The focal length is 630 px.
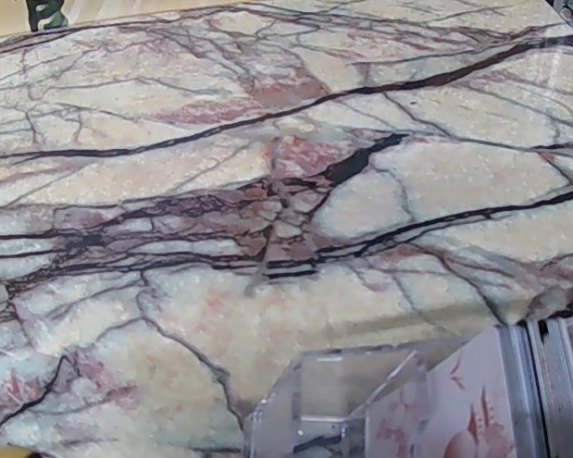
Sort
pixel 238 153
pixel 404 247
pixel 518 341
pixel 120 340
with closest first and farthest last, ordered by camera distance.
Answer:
pixel 518 341 → pixel 120 340 → pixel 404 247 → pixel 238 153

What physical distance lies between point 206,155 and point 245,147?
0.063 feet

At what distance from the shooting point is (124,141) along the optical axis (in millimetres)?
307

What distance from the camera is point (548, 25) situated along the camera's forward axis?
37.3 cm

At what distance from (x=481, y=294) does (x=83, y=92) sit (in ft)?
0.794

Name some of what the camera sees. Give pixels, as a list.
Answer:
- small clear plastic case [300, 429]

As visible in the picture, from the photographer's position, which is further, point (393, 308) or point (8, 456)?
point (393, 308)

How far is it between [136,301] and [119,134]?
0.352 feet

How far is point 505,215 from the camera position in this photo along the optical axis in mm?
261

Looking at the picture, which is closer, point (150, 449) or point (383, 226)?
point (150, 449)

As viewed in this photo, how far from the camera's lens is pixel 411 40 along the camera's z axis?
0.361 m

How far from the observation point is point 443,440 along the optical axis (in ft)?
0.488

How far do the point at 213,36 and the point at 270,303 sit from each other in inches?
8.08

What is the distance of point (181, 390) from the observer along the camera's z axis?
0.212 meters

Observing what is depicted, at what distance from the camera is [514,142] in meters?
0.293

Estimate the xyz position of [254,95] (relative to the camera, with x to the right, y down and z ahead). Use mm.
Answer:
(-18, -71, 328)

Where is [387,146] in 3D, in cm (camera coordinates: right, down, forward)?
(4.8, -3.9, 29.6)

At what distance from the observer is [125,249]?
0.258 metres
